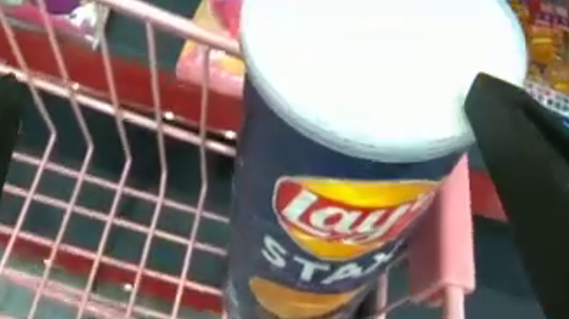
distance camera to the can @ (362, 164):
138 millimeters.
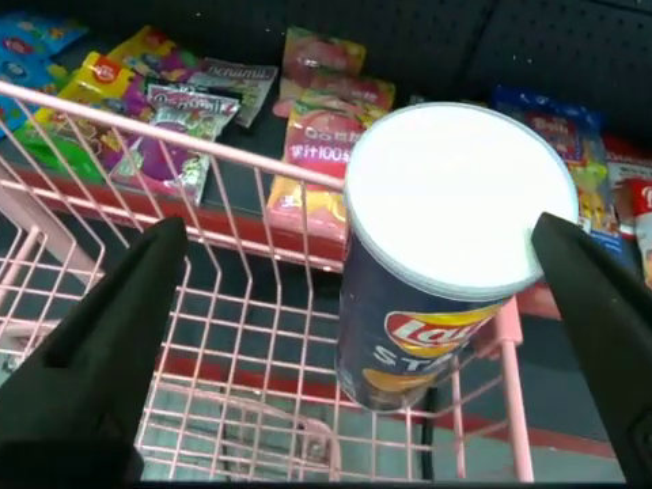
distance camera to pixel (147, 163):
473 millimeters.
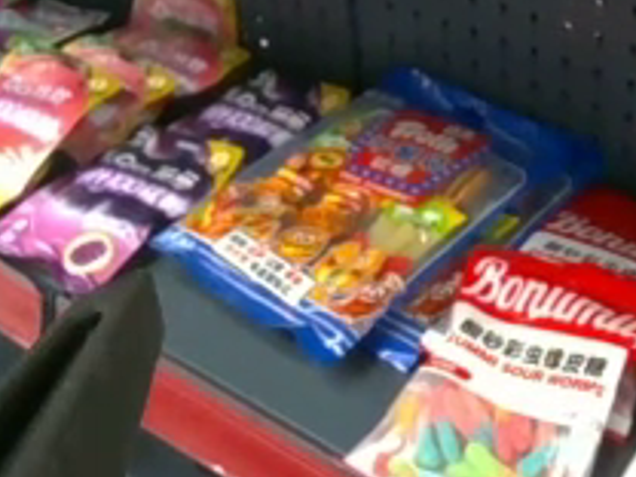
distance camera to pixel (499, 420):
488 millimeters.
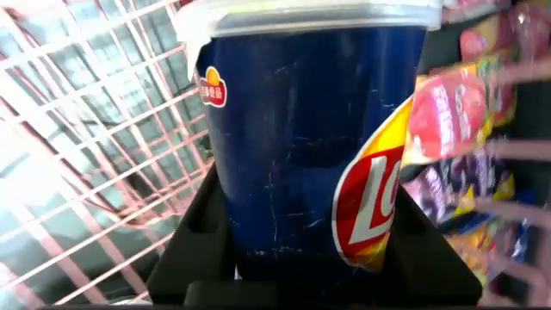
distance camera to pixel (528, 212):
472 millimeters.
